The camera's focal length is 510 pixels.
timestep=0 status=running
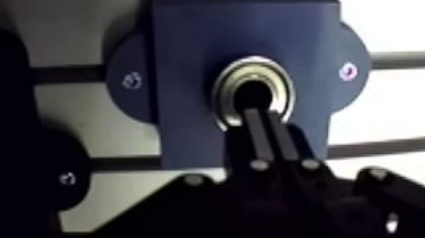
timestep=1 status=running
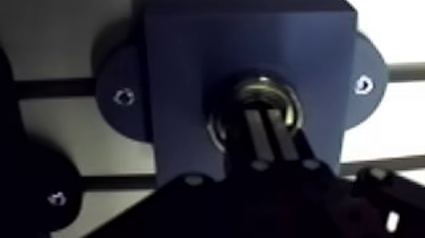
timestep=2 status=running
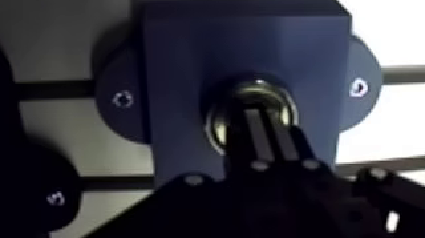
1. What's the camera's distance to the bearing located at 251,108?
7 inches from the camera.
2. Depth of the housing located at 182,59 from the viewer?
That's 7 inches.
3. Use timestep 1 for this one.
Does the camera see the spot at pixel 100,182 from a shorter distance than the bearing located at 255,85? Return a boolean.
false
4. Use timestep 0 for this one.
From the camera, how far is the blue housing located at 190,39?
Estimated at 8 inches.
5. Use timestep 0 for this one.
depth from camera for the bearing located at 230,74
Somewhere near 8 inches.
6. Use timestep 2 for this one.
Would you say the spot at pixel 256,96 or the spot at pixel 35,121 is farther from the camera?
The spot at pixel 35,121 lies farther out.
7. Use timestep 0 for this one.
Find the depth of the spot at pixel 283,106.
The camera is 8 inches from the spot at pixel 283,106.
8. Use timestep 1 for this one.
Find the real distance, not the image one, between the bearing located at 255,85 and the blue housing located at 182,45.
Roughly 1 inch in a straight line.
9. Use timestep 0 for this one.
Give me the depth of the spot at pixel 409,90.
Roughly 10 inches from the viewpoint.
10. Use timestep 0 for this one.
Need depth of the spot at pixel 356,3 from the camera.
9 inches from the camera.
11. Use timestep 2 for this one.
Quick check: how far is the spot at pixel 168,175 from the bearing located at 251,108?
roughly 2 inches
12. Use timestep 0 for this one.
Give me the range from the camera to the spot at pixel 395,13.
I'd say 9 inches.
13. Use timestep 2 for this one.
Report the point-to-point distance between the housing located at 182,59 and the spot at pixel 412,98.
Estimated: 4 inches.
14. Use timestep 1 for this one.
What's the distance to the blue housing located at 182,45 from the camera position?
I'd say 7 inches.
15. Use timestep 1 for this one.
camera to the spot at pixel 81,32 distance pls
The camera is 8 inches from the spot at pixel 81,32.
